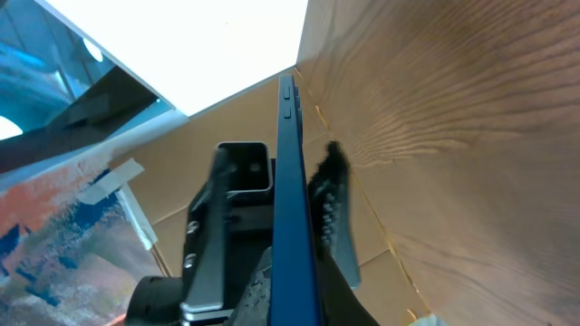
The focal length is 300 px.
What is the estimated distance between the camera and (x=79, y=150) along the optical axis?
761 millimetres

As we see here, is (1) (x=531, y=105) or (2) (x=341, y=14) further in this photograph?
(2) (x=341, y=14)

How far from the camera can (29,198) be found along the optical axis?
2.457 ft

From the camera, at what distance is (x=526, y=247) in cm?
33.3

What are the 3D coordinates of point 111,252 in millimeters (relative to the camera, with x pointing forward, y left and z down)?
(773, 465, 240)

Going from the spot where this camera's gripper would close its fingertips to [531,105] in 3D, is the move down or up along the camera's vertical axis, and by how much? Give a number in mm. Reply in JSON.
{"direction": "up", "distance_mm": 82}

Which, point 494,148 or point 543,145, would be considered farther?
point 494,148

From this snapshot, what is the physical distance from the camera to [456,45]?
0.286 meters

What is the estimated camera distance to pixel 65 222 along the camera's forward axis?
76.0 cm

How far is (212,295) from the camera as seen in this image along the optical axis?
14.7 centimetres

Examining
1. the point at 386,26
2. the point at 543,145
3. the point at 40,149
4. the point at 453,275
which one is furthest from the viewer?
the point at 40,149

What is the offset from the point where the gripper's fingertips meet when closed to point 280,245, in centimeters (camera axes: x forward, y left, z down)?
(-1.9, 0.2, -1.3)

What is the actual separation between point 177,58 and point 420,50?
421 millimetres

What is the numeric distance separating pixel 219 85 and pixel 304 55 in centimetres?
22.5

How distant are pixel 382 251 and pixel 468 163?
56.1 cm

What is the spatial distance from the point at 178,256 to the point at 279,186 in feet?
2.586

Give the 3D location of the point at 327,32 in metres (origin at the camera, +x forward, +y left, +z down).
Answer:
(0.540, -0.074, -0.238)

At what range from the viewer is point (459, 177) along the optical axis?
1.264ft

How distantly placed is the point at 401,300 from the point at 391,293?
3.2 cm

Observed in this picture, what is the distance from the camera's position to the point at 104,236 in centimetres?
77.2

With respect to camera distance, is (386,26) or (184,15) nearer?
(386,26)

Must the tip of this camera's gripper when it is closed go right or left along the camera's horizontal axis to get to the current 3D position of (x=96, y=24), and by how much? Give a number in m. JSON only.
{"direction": "left", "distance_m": 0.257}

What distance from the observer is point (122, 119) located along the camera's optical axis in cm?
75.6

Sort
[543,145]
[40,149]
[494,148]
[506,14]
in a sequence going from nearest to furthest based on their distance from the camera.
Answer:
[506,14] → [543,145] → [494,148] → [40,149]

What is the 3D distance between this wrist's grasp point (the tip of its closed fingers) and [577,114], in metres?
0.255

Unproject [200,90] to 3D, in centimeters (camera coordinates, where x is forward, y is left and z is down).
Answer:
(71.7, 21.1, -17.4)

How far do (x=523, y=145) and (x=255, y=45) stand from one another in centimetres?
52.2
